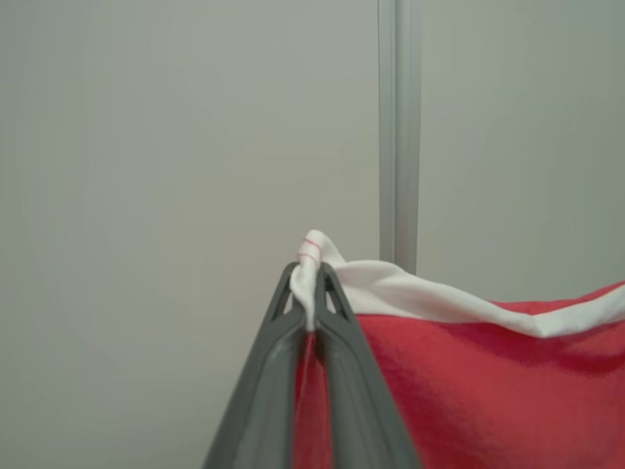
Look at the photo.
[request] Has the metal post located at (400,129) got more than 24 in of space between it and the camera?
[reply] no
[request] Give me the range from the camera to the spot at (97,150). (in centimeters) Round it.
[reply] 28 cm
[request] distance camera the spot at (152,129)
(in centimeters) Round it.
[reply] 30 cm
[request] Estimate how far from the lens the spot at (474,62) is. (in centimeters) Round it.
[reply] 43 cm
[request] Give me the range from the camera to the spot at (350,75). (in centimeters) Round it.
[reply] 39 cm
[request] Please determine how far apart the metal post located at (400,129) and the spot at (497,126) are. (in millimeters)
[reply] 153 mm
